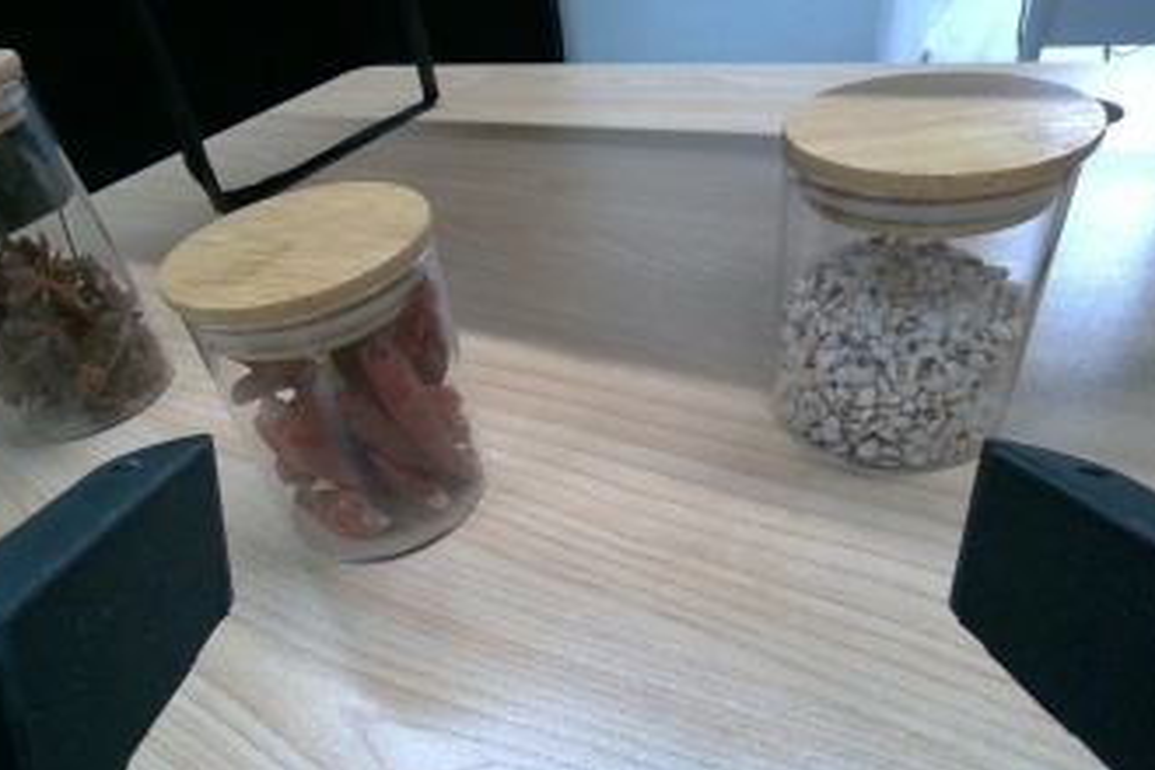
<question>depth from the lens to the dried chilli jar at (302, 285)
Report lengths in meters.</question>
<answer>0.163 meters</answer>
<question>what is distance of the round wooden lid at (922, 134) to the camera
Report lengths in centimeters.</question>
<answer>17.2 centimeters</answer>
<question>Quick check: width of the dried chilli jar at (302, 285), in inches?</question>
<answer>2.2 inches</answer>
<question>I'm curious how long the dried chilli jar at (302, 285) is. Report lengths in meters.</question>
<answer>0.100 meters</answer>
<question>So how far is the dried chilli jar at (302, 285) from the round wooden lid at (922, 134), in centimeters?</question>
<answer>14.3 centimeters</answer>
